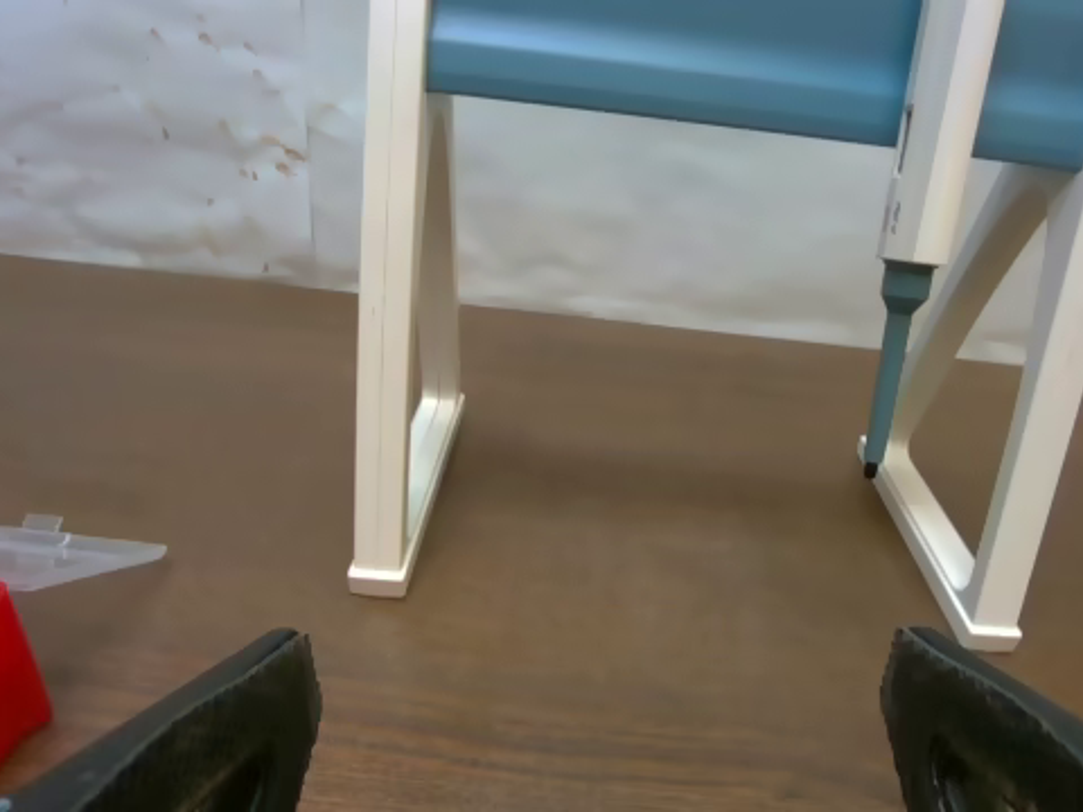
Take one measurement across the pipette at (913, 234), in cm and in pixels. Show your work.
Real size: about 2.6 cm
Edge pixels: (884, 228), (952, 242)
Size in the image = sqrt((952 - 884)^2 + (242 - 228)^2) = 69 px
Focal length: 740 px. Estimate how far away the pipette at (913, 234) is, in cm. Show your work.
Distance from the camera = focal length * real size / size in the image = 740 * 2.6 / 69 = 27.9 cm
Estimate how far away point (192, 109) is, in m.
0.565
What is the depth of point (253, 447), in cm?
42.7
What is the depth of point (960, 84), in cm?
25.5
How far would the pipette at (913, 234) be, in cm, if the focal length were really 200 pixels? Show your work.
Distance from the camera = focal length * real size / size in the image = 200 * 2.6 / 69 = 7.5 cm
